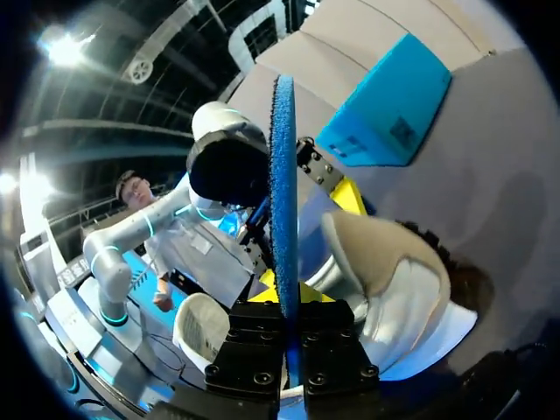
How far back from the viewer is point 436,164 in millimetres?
187

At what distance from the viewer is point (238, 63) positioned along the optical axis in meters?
4.278

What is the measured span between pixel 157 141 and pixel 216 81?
8.762 ft

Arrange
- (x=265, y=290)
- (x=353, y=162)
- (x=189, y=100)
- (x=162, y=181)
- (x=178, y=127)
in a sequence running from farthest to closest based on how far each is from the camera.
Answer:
(x=162, y=181), (x=178, y=127), (x=189, y=100), (x=265, y=290), (x=353, y=162)

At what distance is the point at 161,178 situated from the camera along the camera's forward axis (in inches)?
208.87

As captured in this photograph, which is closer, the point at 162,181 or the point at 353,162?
the point at 353,162

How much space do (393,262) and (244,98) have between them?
6.527ft

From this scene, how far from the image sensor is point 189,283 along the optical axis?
2397 mm

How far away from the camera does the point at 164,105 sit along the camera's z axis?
3523mm

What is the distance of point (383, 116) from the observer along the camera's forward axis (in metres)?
0.232

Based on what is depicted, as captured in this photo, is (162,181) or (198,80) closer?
(198,80)

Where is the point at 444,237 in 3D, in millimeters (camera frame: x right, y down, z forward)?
(143, 21, 130)

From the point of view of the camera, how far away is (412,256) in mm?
63

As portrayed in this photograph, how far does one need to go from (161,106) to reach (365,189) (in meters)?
5.727

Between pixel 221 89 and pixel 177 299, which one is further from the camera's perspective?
pixel 221 89

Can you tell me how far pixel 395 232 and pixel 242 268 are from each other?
36.80 inches

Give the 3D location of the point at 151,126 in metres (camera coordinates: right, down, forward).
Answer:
(-4.018, -2.531, 3.650)

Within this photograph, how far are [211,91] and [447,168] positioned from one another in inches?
261.21

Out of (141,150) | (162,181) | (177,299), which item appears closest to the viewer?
(177,299)

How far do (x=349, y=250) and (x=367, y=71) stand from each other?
7.558ft

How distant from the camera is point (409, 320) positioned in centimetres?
5.6

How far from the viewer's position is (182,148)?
17.442ft

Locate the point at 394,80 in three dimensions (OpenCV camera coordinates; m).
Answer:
(0.171, -0.228, 0.213)
